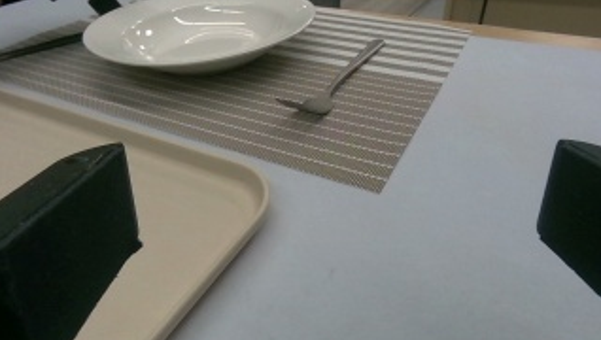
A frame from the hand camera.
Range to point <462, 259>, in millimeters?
approx. 192 mm
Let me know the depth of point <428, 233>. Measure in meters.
approx. 0.206 m
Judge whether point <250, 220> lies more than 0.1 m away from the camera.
yes
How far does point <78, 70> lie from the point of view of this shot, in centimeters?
approx. 39.2 cm
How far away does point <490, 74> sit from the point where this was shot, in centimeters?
approx. 34.4 cm
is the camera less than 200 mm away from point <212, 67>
no
